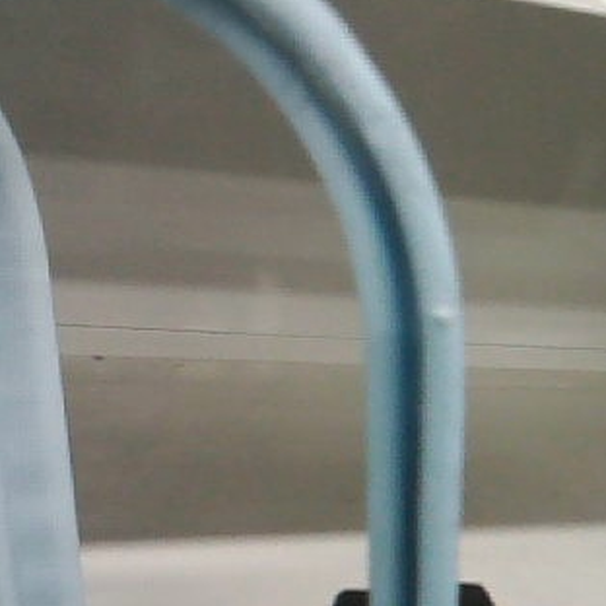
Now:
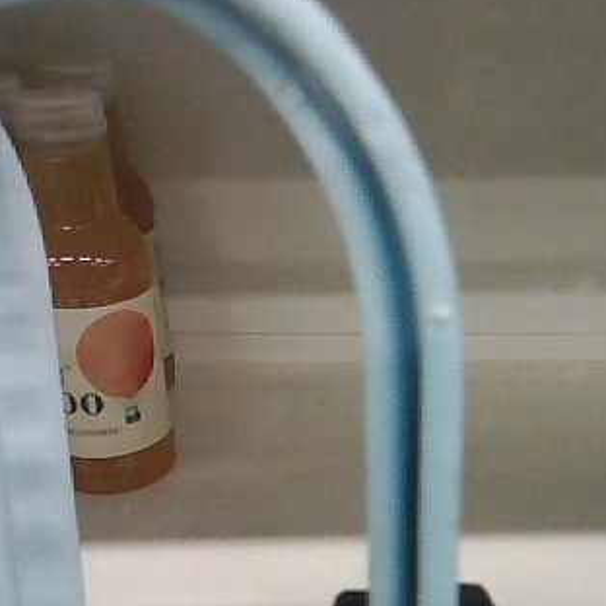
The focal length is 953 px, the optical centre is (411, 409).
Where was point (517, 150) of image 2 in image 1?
[201, 145]
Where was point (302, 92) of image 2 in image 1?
moved
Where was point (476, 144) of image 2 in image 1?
[158, 135]
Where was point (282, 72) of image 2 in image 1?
moved
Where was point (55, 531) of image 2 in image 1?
moved
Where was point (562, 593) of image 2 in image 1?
[226, 604]
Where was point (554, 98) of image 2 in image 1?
[239, 96]
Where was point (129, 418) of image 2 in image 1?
out of view
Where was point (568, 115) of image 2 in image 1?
[253, 116]
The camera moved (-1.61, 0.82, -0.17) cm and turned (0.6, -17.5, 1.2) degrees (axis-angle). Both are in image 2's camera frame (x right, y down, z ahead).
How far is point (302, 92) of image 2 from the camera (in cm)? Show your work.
Same point in image 1: it moved, so can't triangulate
Depth ~ 8.7 cm
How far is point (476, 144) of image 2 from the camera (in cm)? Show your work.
Same point in image 1: (158, 135)
Lens distortion: small
Without the rotation = (158, 135) rotated by (-0.6, 17.5, -1.2) degrees = (450, 157)
Parallax in x = 450 - 476 = -26 px
Pixels from centre = 450 - 411 = 39 px
Depth = (focal length * move right - pixels from centre * move ahead) / parallax = (953 * (-1.61) - 39 * (-0.17)) / (-26) = (-1534.33 - (-6.63)) / (-26) = -1527.7 / (-26) = 58.8 cm
